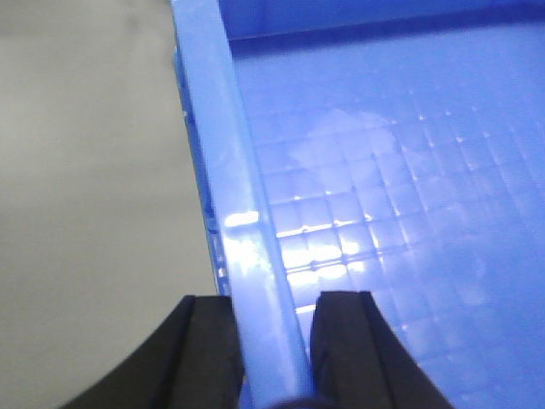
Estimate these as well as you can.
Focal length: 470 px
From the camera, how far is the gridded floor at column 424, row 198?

29.8 centimeters

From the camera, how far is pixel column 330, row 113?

32.3 centimeters

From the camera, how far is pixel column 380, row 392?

7.7 centimeters

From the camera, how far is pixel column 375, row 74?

33.8 centimeters

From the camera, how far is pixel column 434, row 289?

27.8 centimeters

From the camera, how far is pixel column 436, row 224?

29.5 centimeters

